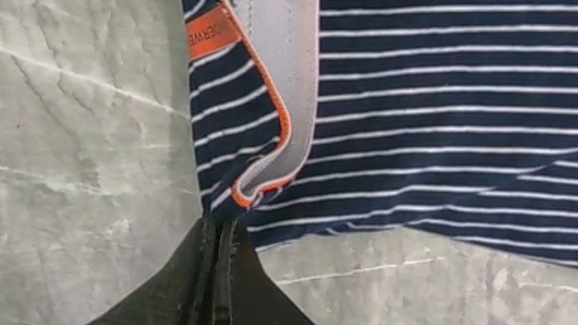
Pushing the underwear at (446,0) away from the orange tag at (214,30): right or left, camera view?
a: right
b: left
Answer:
a
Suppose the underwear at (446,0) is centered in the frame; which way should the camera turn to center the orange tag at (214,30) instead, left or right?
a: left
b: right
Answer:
a
